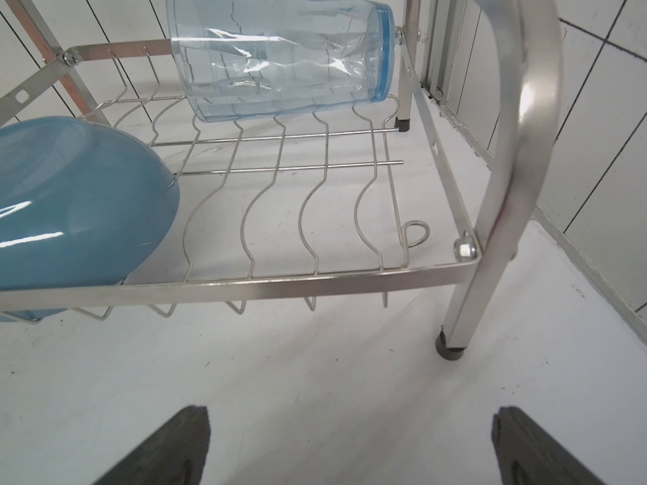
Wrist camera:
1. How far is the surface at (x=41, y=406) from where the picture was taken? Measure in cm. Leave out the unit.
18.3
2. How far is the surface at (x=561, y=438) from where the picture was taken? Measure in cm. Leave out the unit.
13.5
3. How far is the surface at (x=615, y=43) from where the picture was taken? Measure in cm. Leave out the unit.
19.2
